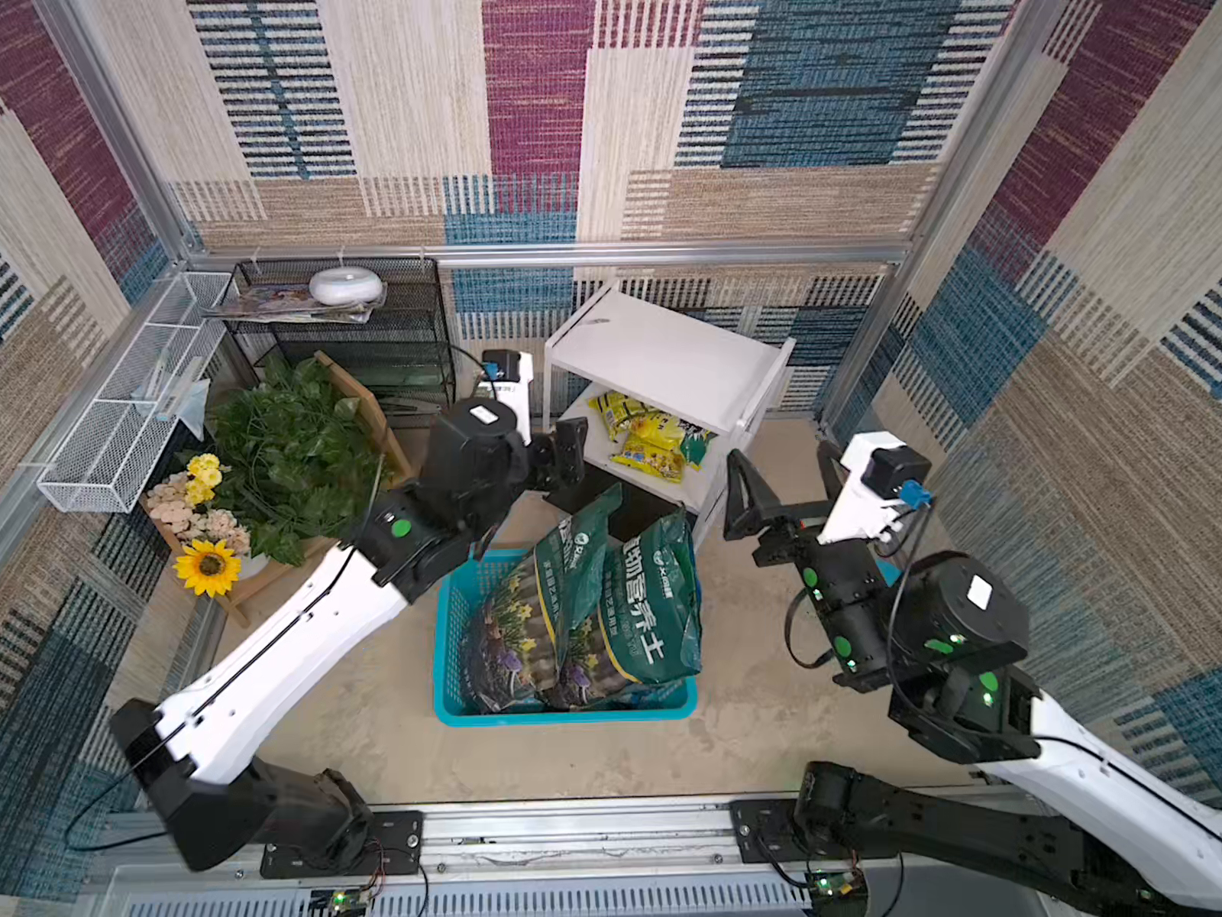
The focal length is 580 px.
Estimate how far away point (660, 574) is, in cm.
69.4
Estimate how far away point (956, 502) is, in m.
0.903
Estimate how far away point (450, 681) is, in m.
0.810
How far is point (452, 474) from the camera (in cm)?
46.4
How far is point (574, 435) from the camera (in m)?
0.574
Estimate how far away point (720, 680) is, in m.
0.881
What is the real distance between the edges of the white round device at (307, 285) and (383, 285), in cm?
11.5
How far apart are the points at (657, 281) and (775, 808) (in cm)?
83.3
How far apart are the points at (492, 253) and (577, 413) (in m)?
0.307
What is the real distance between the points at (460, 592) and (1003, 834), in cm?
67.5
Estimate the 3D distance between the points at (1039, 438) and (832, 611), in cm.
53.2
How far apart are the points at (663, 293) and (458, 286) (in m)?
0.369
